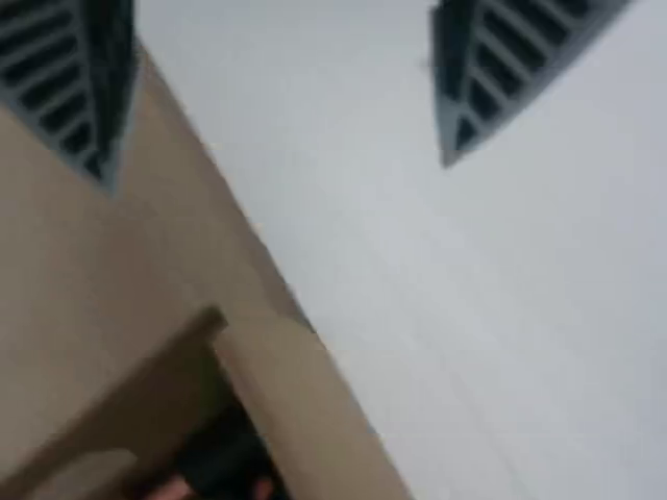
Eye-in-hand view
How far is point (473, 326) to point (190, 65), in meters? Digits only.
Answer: 0.221
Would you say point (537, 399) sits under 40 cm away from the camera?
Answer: yep
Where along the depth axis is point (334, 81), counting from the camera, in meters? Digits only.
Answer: 0.264
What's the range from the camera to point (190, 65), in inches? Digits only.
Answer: 9.7
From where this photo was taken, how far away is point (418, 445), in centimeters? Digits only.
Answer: 28.4
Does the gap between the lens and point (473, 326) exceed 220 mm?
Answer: yep
